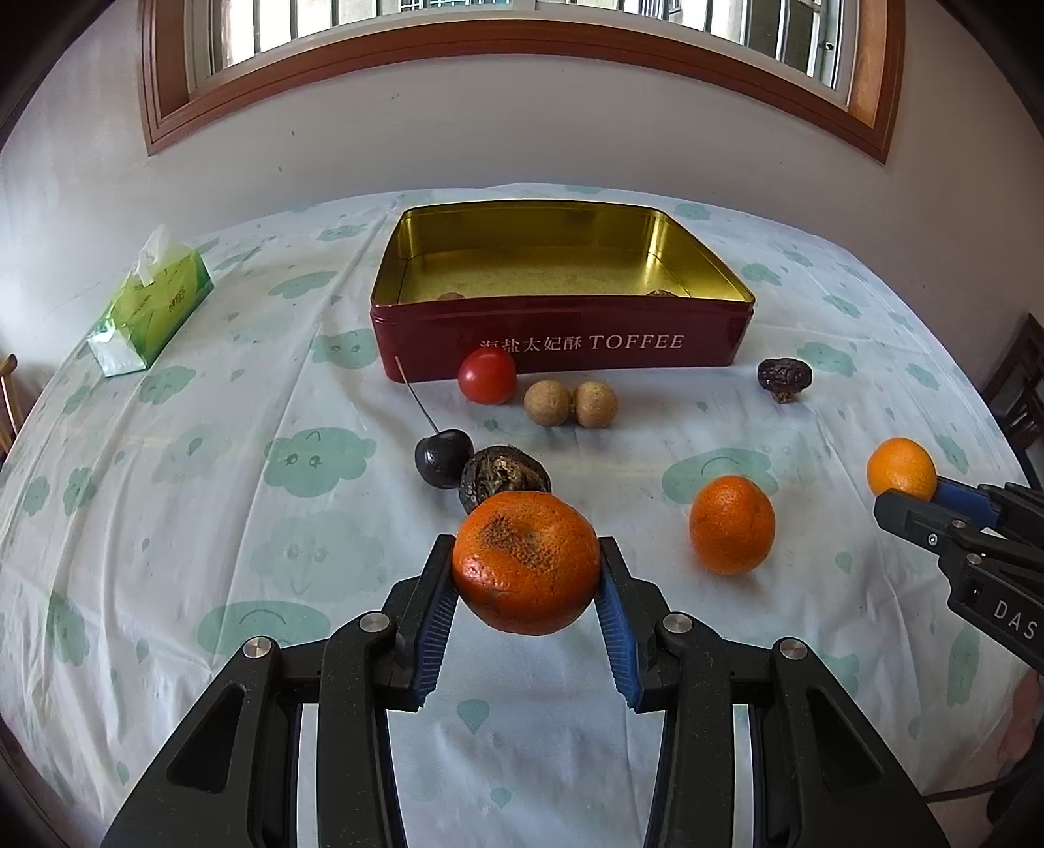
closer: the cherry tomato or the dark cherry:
the dark cherry
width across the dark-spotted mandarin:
4 centimetres
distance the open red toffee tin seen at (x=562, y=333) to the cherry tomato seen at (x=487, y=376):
5 centimetres
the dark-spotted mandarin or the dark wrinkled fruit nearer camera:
the dark-spotted mandarin
